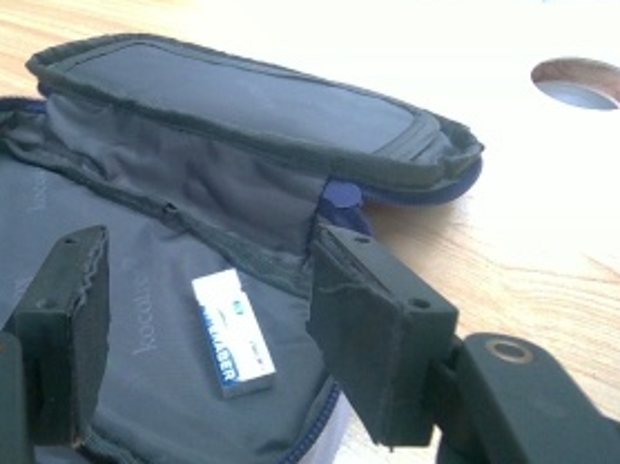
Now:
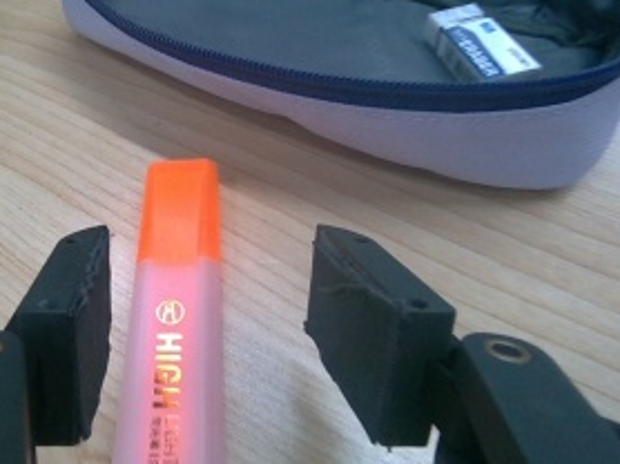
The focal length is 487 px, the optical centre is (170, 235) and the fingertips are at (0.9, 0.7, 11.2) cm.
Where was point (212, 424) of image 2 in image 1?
out of view
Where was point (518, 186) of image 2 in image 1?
out of view
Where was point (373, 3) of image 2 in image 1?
[156, 245]
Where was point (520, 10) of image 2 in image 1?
[288, 258]
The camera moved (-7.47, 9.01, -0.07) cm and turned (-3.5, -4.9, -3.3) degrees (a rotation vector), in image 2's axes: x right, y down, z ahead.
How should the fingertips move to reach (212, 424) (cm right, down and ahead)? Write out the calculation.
Match in image 1: out of view, so can't triangulate
Depth by eye: about 11.0 cm
Right of the camera = (x - centre x) * depth / focal length = (212 - 170) * 11.0 / 487 = 0.9 cm
Down from the camera = (y - centre y) * depth / focal length = (424 - 235) * 11.0 / 487 = 4.3 cm
From the fingertips = (right, down, depth) - fingertips = (0.9, 4.3, 11.0) - (0.9, 0.7, 11.2) = (0.0, 3.6, -0.2) cm
Between the fingers? no
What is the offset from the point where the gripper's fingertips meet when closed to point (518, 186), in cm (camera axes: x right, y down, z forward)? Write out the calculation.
Match in image 1: out of view, so can't triangulate
Depth by eye: about 14.1 cm
Right of the camera = (x - centre x) * depth / focal length = (518 - 170) * 14.1 / 487 = 10.1 cm
Down from the camera = (y - centre y) * depth / focal length = (186 - 235) * 14.1 / 487 = -1.4 cm
From the fingertips = (right, down, depth) - fingertips = (10.1, -1.4, 14.1) - (0.9, 0.7, 11.2) = (9.2, -2.1, 2.9) cm
Between the fingers? no
